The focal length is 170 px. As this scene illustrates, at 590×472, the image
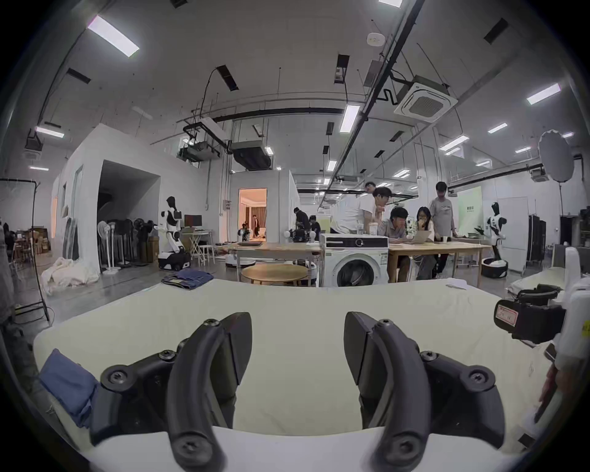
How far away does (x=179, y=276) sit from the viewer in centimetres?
88.8

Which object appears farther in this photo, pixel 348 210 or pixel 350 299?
pixel 348 210

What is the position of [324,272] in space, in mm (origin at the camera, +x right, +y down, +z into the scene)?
(248, 309, 1474)

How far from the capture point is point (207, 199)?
5.662 meters

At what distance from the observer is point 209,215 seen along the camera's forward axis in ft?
18.621

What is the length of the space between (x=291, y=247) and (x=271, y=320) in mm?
1060

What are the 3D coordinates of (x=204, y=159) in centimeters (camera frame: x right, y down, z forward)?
(-322.1, -275.7, 529.5)

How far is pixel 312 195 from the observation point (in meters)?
8.486

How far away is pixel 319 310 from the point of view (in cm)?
68.3

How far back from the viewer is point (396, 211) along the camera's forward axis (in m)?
2.105

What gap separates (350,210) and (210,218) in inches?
202.69

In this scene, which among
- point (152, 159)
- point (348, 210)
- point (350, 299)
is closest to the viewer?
point (350, 299)

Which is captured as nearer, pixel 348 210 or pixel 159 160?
pixel 348 210

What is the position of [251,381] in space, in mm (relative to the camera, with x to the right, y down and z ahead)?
(-97, 324, 294)

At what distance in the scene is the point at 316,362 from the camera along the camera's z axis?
0.371 m

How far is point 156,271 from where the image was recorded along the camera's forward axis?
2.809m

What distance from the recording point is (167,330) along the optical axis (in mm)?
423

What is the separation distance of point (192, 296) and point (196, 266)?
3.442 meters

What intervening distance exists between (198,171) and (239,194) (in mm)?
1802

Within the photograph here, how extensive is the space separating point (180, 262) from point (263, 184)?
168.70 inches

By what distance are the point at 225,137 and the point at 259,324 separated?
195.63 inches

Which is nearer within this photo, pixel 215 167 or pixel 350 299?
pixel 350 299

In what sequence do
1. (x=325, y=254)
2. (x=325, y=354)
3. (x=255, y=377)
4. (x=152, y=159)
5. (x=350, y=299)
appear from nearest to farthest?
(x=255, y=377) → (x=325, y=354) → (x=350, y=299) → (x=325, y=254) → (x=152, y=159)
